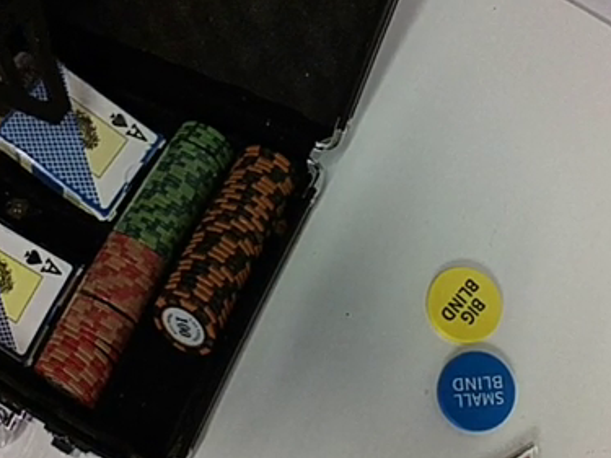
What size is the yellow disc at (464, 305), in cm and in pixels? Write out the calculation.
Real span ≈ 5.1 cm
Endpoints: (464, 266), (464, 344)
Span in the image = 344 - 266 = 78 px
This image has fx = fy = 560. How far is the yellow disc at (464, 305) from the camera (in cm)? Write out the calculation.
Depth = focal length · real span / span in the image = 560 · 5.1 / 78 = 36.6 cm
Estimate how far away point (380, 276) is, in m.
0.352
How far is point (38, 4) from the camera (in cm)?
23.7
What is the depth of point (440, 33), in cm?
45.2
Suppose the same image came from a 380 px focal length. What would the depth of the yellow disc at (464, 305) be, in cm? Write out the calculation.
Depth = focal length · real span / span in the image = 380 · 5.1 / 78 = 24.8 cm
